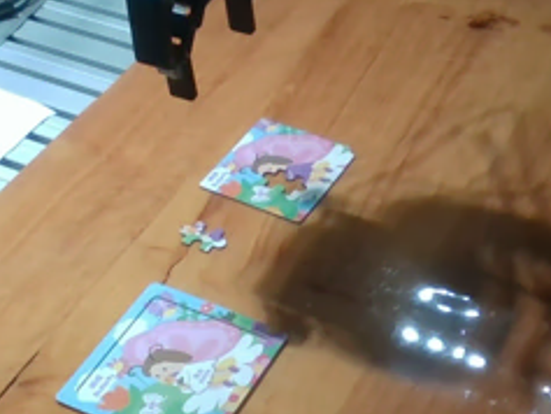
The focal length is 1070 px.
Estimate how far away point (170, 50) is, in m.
0.755
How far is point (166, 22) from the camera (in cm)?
73.8
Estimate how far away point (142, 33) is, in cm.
74.7
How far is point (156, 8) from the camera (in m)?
0.726
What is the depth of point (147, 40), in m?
0.761
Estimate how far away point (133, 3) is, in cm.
73.3
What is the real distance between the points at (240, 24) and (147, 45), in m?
0.119
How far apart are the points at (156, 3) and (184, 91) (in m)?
0.090
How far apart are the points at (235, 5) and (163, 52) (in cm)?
12.1
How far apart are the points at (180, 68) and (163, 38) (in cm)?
4.4
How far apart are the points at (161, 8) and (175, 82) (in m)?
0.075
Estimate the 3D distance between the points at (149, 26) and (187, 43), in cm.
3.9
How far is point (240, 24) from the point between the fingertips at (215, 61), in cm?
4.3
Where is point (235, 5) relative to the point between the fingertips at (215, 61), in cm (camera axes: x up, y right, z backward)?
4.6, 1.6, -0.7
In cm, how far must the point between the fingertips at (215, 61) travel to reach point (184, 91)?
5.4
